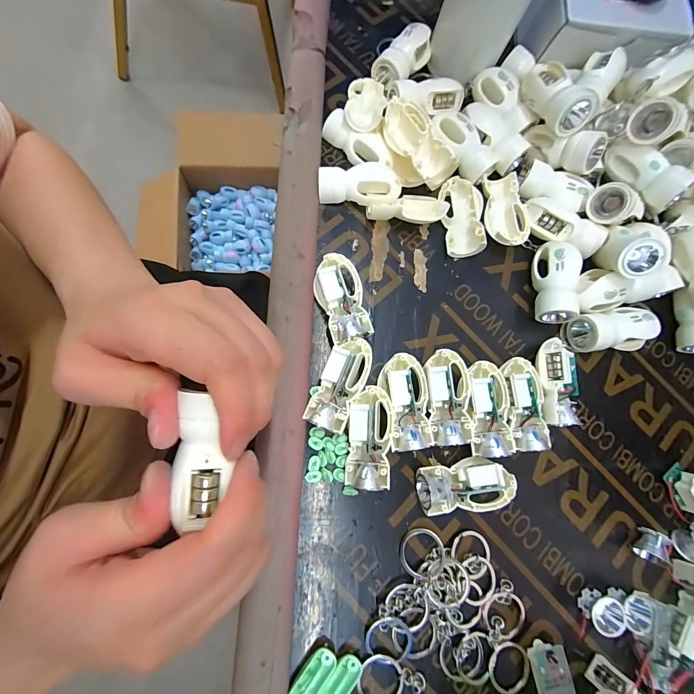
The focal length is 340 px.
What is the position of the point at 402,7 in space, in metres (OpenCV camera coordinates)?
(0.055, -0.336, 0.335)

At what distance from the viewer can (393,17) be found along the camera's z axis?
0.328 m

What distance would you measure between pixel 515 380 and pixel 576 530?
4.79 inches

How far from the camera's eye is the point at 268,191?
3.112 ft

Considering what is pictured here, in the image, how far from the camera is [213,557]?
4.81 inches

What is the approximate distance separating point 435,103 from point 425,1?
0.147 metres

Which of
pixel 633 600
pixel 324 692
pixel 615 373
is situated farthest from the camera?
pixel 615 373

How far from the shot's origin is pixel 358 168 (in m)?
0.276

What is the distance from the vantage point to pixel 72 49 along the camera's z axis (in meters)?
1.623

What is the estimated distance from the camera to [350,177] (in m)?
0.273

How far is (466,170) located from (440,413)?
0.203m

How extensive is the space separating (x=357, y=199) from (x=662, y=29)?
0.970 ft

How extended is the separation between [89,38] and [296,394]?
234.5 centimetres

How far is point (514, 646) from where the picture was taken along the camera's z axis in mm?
228

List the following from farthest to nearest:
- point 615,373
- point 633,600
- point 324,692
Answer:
point 615,373, point 633,600, point 324,692

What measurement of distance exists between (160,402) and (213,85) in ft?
4.739

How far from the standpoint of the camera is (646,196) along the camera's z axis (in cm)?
27.7

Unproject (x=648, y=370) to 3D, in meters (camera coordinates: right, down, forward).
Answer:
(0.254, 0.020, 0.285)

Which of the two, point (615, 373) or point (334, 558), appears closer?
point (334, 558)

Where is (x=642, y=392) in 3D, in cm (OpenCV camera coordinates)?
(24.5, 3.8, 28.1)

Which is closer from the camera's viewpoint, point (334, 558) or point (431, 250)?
point (334, 558)

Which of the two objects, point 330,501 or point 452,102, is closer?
point 330,501

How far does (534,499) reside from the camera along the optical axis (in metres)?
0.252
